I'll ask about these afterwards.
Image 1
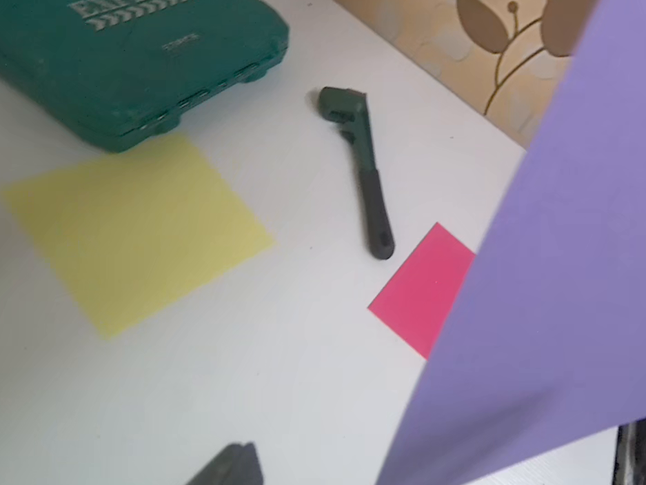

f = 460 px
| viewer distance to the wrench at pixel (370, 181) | 513 millimeters |
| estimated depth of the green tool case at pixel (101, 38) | 466 millimeters |
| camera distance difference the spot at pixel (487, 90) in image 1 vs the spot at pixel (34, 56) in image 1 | 289 millimeters |
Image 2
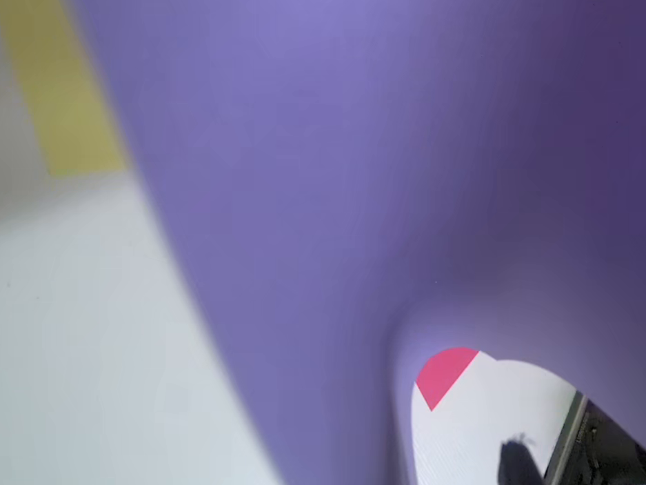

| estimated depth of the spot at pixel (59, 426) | 289 millimeters |
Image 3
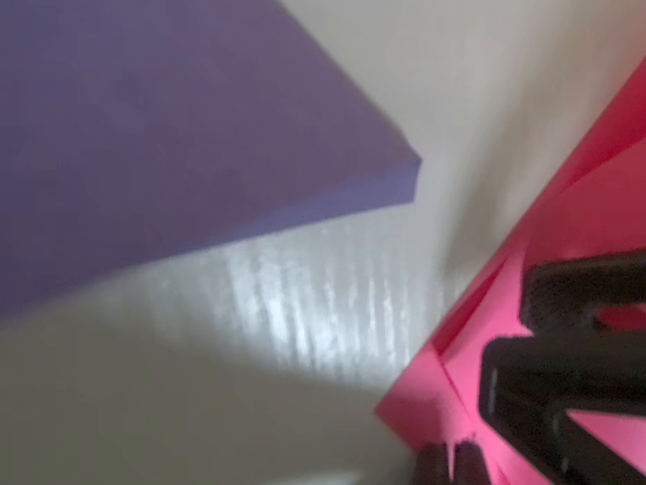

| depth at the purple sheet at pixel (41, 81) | 51 millimeters |
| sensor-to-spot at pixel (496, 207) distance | 88 millimeters |
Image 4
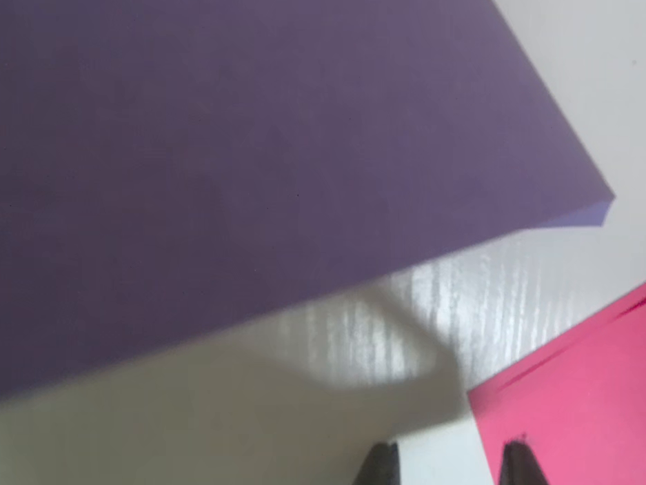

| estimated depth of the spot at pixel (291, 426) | 96 millimeters |
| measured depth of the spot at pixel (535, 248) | 93 millimeters |
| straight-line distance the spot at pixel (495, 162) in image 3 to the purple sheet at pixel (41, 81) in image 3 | 66 millimeters |
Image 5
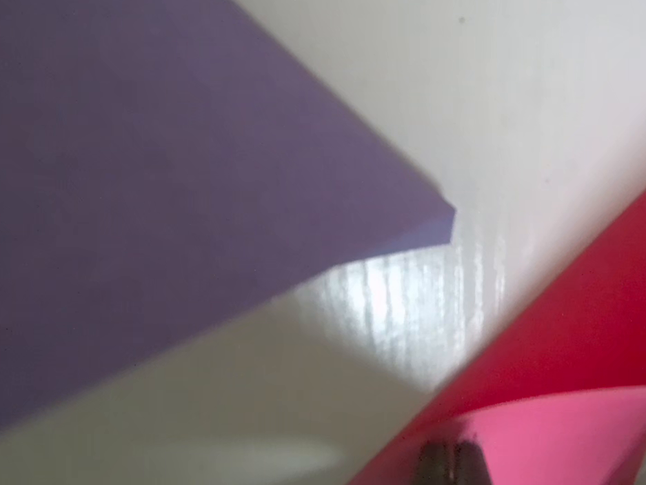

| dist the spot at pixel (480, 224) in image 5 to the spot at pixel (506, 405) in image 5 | 37 millimeters |
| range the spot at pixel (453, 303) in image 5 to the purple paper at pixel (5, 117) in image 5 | 68 millimeters |
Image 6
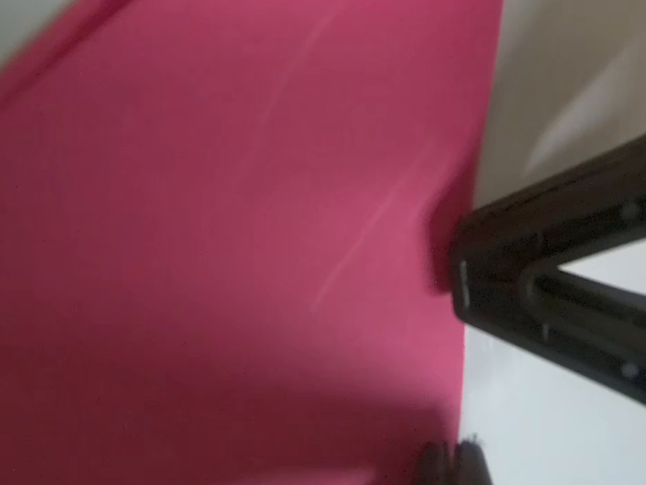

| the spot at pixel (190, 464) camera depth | 82 millimeters |
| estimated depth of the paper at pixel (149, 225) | 67 millimeters |
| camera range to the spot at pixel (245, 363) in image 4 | 90 millimeters |
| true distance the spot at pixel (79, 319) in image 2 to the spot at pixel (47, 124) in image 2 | 113 millimeters |
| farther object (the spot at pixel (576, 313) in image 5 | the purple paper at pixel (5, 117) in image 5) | the spot at pixel (576, 313) in image 5 |
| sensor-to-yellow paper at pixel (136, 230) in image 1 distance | 437 millimeters |
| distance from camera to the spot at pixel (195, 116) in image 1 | 519 millimeters |
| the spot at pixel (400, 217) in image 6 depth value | 81 millimeters |
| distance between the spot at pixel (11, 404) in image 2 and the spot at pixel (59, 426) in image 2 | 23 millimeters |
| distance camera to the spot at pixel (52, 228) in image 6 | 64 millimeters |
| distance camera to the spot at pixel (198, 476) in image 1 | 93 millimeters |
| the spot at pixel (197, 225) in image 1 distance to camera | 452 millimeters |
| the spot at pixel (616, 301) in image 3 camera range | 86 millimeters |
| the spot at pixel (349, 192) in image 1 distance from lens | 516 millimeters |
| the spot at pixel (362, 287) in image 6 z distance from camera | 83 millimeters |
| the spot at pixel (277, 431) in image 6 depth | 87 millimeters |
